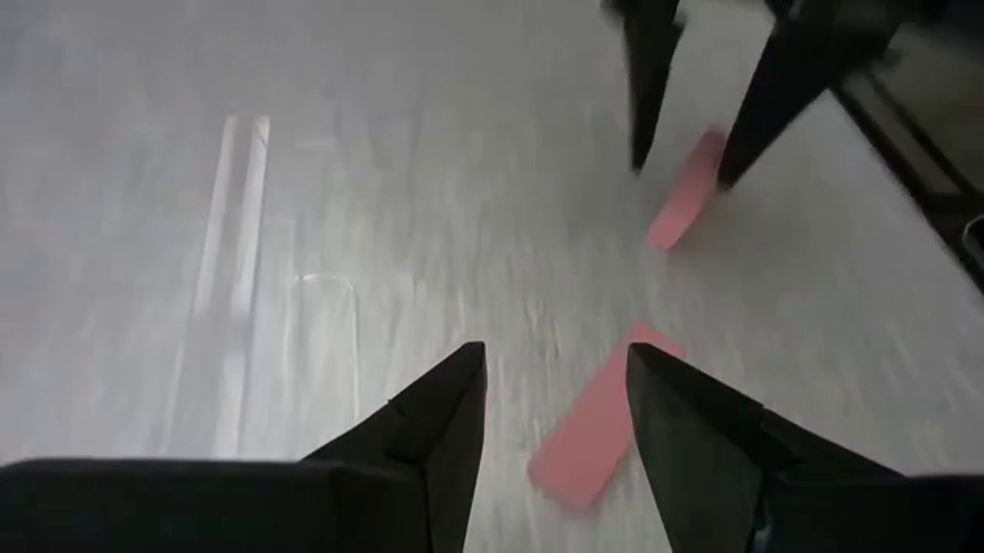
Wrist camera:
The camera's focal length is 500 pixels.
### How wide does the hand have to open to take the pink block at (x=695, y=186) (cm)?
~1.8cm

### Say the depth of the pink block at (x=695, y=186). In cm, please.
~24.4cm

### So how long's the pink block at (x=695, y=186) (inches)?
~2.5in

